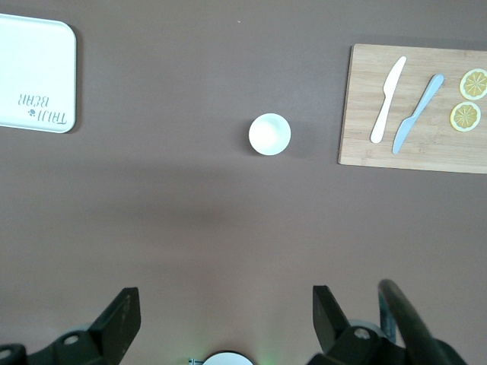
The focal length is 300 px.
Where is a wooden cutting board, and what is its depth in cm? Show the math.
Position in the image: (434, 146)
Edge pixels: (412, 169), (419, 48)
Span in pixels = sqrt((419 - 412)**2 + (169 - 48)**2) = 121 px
True span ~ 23.8 cm
Distance from the camera = focal length * true span / span in pixels = 300 * 23.8 / 121 = 59.0 cm
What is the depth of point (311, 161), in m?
0.629
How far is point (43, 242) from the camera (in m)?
0.679
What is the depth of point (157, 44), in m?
0.594
